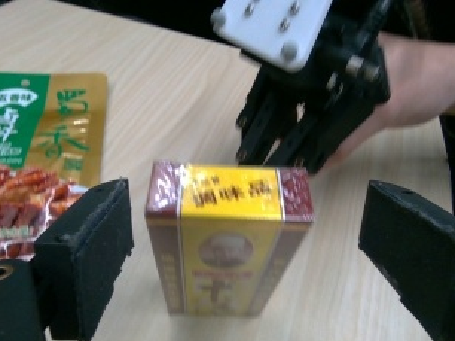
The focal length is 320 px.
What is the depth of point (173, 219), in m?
0.111
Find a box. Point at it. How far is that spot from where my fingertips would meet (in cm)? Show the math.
Where the fingertips would meet: at (246, 200), depth ≈ 11.4 cm
Box: at (228, 213), depth ≈ 11.0 cm
Ahead = object depth − fingertip depth = 11.0 − 11.4 = -0.4 cm
Right of the fingertips ≈ -0.6 cm
Down from the fingertips ≈ 0.4 cm
Total distance = √(ahead² + right² + down²) = √((-0.4)² + (-0.6)² + 0.4²) = 0.8 cm
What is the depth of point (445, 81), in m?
0.208
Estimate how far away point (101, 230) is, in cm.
7.6
